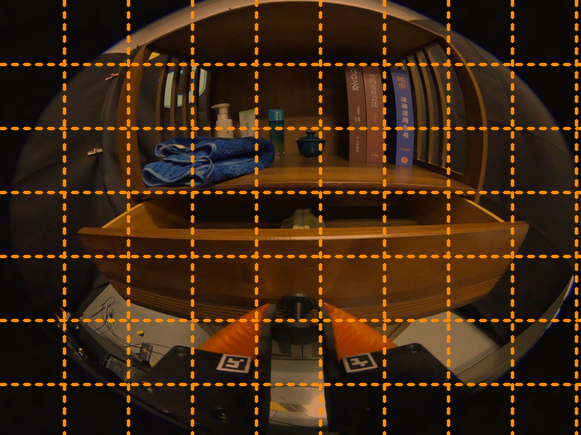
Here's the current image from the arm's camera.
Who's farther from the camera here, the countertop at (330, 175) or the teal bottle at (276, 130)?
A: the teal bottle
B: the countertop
A
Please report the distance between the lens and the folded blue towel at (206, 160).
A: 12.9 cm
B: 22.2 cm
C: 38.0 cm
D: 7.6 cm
B
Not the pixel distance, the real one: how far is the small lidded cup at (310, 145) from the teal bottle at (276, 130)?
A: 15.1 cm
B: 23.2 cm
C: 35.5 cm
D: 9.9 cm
D
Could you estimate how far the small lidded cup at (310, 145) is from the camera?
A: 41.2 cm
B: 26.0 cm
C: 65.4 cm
A
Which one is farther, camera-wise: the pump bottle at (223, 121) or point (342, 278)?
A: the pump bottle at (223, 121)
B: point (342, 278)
A
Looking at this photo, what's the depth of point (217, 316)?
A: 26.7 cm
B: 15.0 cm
B
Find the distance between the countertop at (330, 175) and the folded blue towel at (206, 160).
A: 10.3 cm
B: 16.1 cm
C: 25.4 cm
B
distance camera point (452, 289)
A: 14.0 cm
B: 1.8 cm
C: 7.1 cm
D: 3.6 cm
A
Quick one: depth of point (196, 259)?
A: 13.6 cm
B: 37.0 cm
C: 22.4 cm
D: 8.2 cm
A
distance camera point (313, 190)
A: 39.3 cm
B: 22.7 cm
B
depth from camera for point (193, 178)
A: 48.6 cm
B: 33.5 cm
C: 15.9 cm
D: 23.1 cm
D
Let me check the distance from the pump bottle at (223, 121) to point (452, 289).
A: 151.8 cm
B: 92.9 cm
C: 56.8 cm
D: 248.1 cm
C
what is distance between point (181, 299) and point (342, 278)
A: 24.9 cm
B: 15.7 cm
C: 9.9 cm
B
